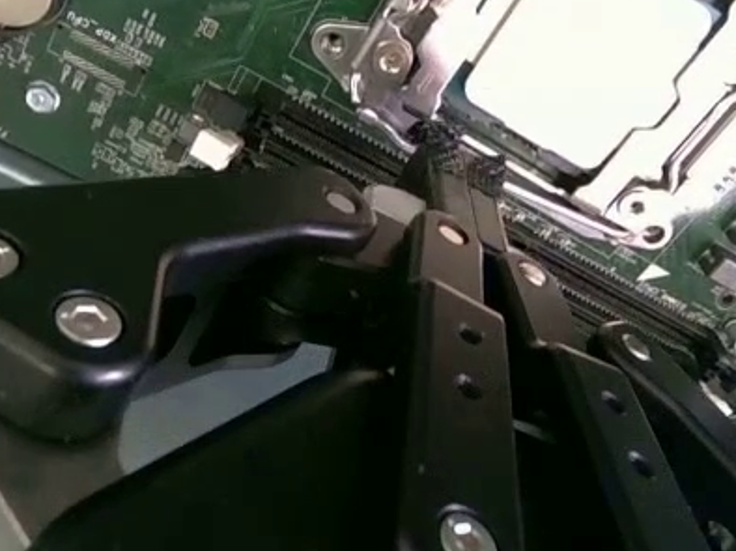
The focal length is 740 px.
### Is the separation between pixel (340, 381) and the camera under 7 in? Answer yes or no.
yes

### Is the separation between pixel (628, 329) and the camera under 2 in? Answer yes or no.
no

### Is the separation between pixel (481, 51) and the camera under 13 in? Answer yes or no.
yes

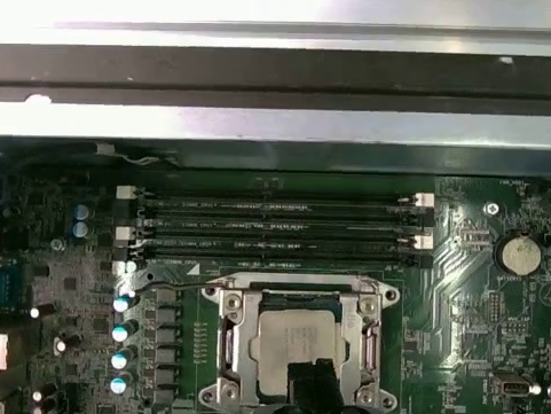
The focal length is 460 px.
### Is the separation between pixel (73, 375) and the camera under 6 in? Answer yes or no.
no

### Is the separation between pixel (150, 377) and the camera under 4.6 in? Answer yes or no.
no

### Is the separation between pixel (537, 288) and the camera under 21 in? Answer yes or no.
yes

